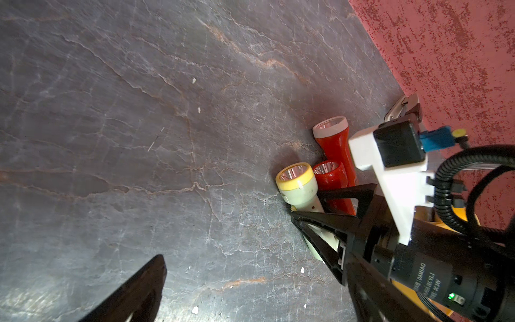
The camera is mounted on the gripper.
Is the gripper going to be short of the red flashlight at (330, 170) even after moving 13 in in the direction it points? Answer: No
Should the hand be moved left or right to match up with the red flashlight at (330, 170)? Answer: Pretty sure it's right.
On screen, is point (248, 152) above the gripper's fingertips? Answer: Yes.
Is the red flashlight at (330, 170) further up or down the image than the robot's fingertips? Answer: In the image, the red flashlight at (330, 170) appears further up.
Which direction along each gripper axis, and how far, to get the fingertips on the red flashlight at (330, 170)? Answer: Move the gripper 4.0 in right, 1.5 in down and 6.1 in forward.
